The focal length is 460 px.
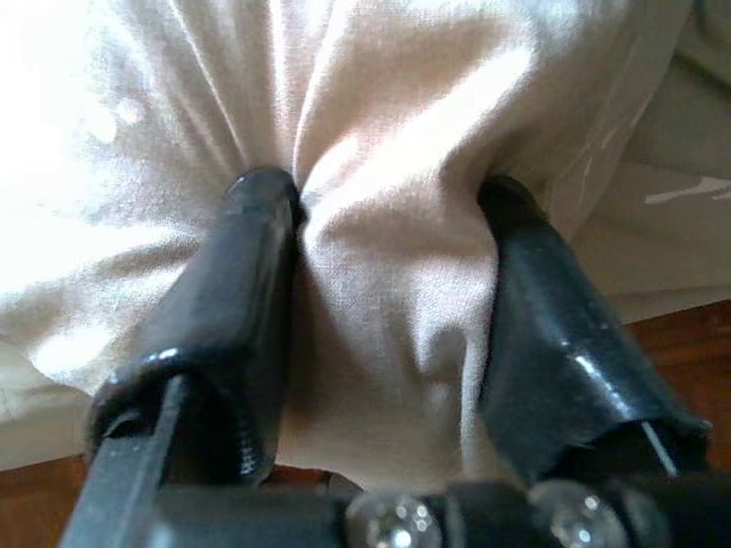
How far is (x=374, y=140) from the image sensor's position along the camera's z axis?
2.78 inches

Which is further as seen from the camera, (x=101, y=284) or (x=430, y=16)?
(x=101, y=284)

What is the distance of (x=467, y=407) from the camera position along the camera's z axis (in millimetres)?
72

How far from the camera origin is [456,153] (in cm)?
6.3

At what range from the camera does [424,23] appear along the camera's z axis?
0.205 ft

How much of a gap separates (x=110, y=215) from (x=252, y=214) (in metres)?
0.034

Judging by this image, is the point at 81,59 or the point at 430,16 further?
the point at 81,59

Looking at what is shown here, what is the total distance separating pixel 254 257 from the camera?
0.199 ft

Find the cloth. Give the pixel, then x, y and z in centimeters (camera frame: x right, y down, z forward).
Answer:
(388, 287), at (0.4, 0.3, 7.1)

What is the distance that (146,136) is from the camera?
82 mm

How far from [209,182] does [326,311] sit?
35mm

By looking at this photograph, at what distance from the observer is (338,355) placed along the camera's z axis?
0.243ft

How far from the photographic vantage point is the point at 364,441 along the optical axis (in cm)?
8.0

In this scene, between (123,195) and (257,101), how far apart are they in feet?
0.100

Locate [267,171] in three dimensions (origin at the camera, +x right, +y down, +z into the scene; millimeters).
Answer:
(-18, -18, 84)

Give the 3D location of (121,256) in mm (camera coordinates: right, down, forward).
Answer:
(-46, -3, 85)
